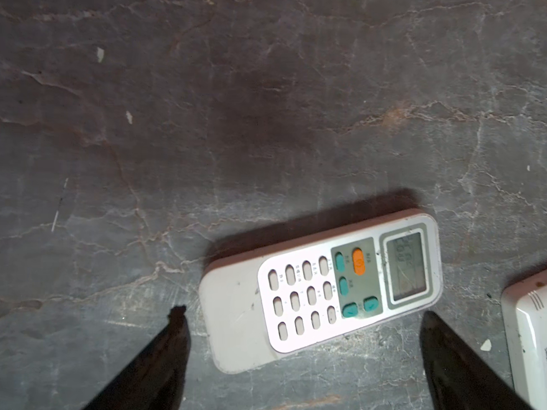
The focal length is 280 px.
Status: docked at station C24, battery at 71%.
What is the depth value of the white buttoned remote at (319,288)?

156 millimetres

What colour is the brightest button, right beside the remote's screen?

That button is orange.

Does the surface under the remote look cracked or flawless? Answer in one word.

Cracked

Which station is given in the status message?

The station is C24.

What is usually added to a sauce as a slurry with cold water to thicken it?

Cornstarch

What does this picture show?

A remote control with a small screen lies between two dark gripper fingers, with part of another device at the right edge.

